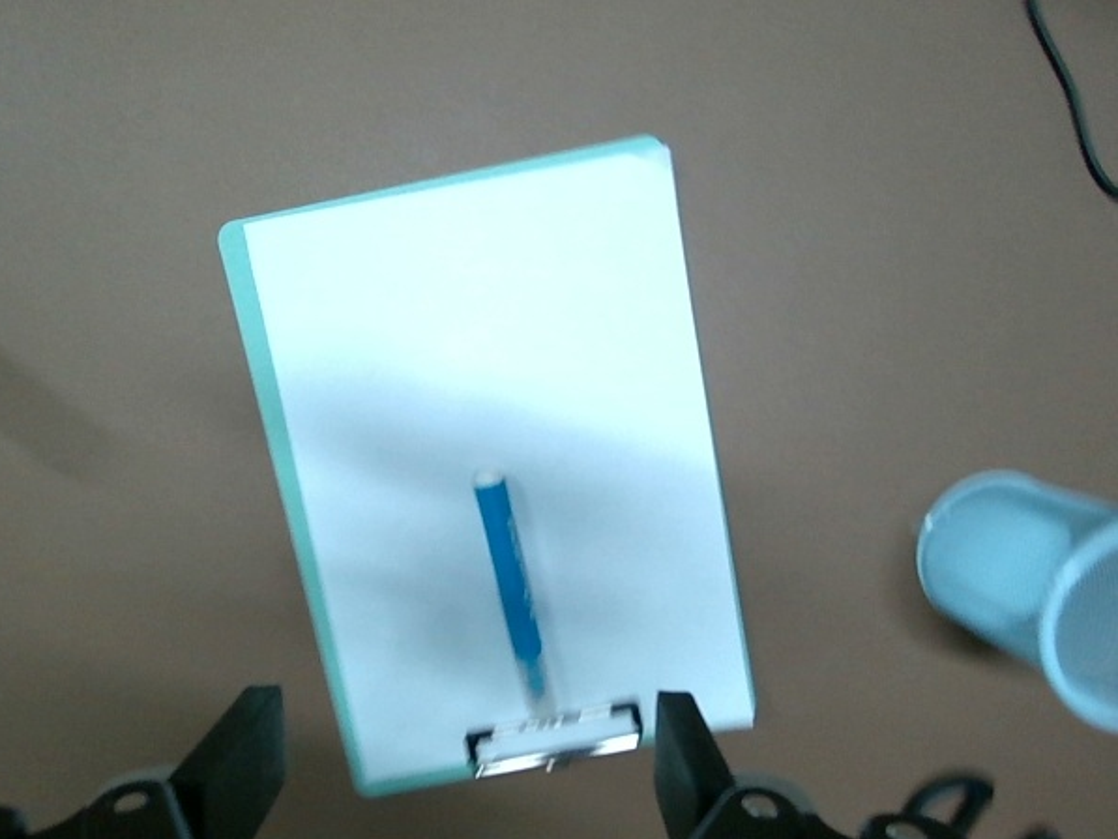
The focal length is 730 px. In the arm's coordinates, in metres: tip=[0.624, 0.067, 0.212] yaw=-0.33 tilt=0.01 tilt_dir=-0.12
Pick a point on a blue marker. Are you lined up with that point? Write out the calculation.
Blue marker: pixel (491, 491)
Where the gripper would land: (492, 525)
Gap right in the picture ≈ -0.001 m
Gap up in the picture ≈ 0.018 m
Picture right, in the arm's axes = (cos(yaw), sin(yaw)) = (cos(-0.33), sin(-0.33)) = (0.946, -0.324)
Picture up, in the arm's axes = (-sin(yaw), cos(yaw)) = (0.324, 0.946)
Move = gap right × picture right + gap up × picture up = -0.001 × (0.946, -0.324) + 0.018 × (0.324, 0.946) = (0.005, 0.017) m
New position = tip + move = (0.624, 0.067) + (0.005, 0.017) = (0.629, 0.084) m
Length of the move = √(0.005² + 0.017²) = 0.018 m
Lined up (within 0.02 m)? 0.018 < 0.02, so yes
